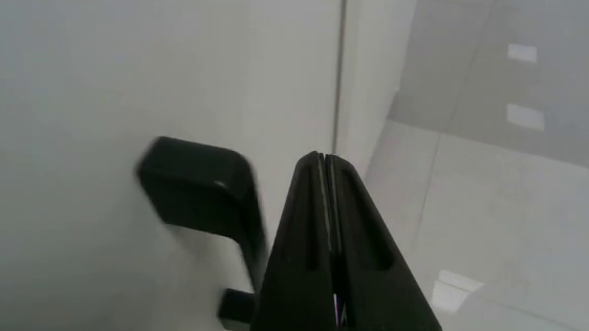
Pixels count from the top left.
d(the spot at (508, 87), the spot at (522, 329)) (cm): 62.6
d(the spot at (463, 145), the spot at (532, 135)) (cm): 19.6
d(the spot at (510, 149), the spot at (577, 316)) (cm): 50.7
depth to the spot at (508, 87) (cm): 94.8
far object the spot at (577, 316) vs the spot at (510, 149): spot at (510, 149)
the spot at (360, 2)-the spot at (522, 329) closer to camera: spot at (360, 2)
